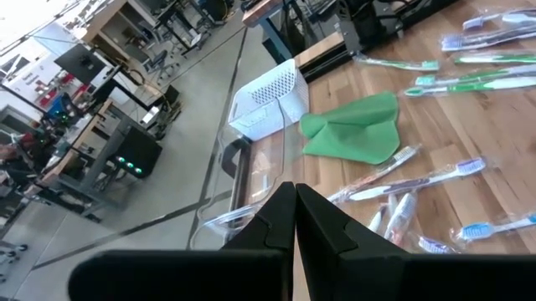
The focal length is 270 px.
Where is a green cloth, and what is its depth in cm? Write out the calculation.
Position in the image: (353, 134)
Opposite edges: (307, 137), (395, 126)
Apparent span = √((395 - 307)² + (137 - 126)²) = 89 px
Physical span ≈ 17.7 cm
Distance from the camera = focal length · physical span / apparent span = 270 · 17.7 / 89 = 53.7 cm
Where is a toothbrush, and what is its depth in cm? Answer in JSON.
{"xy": [467, 167], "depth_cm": 35.6}
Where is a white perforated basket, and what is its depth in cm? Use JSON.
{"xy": [255, 118], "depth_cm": 64.6}
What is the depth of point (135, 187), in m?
3.611
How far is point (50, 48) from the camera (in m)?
4.018
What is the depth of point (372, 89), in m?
0.574
